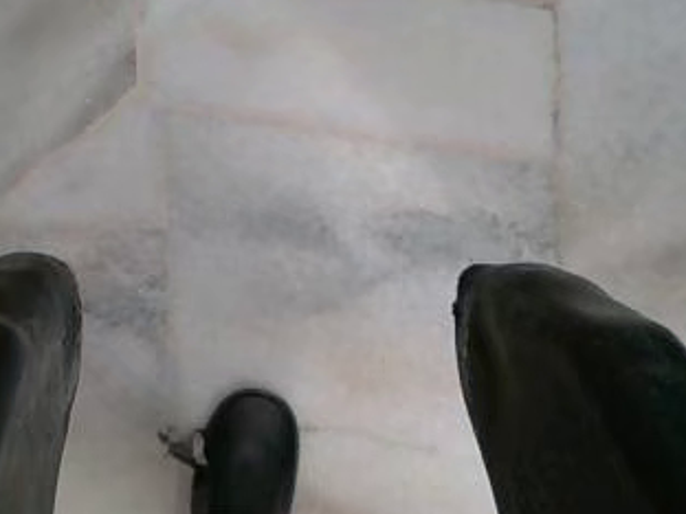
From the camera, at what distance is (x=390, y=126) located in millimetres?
677

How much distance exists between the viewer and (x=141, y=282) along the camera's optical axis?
65.8 cm

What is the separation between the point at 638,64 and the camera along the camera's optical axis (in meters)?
0.704

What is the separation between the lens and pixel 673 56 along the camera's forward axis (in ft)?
2.321

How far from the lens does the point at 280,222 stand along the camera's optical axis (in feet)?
2.189

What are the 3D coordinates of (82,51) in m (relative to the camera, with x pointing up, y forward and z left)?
(0.157, 0.657, 0.199)

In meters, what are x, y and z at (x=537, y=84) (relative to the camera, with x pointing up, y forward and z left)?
(0.130, 0.691, -0.144)

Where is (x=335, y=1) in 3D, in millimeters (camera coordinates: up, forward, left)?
(195, 676, 7)

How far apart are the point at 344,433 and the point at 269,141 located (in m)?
0.225

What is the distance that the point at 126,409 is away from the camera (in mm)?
656

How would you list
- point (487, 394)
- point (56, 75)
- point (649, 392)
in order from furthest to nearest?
point (56, 75) > point (487, 394) > point (649, 392)

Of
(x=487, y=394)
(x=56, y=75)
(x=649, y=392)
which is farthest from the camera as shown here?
(x=56, y=75)

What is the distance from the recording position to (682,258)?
0.700 metres

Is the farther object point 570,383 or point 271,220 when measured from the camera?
point 271,220

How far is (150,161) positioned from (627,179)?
35.9cm

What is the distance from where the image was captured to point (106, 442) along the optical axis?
25.80 inches

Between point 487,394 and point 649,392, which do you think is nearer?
point 649,392

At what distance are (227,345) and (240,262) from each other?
0.063 m

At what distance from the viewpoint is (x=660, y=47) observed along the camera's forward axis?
0.706 m

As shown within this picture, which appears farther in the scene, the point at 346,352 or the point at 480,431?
the point at 346,352

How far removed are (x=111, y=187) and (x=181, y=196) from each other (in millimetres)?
54

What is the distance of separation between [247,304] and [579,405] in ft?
1.961

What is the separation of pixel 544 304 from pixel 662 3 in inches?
27.04
